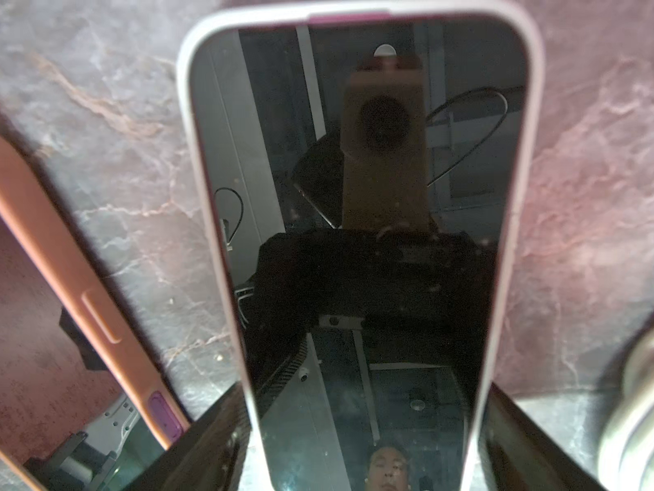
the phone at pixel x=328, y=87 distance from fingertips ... 0.090 metres
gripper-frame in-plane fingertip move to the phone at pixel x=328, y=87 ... left 0.008 metres / up 0.089 metres
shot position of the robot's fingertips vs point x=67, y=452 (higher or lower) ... higher
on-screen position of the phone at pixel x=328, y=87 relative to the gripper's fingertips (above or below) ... above
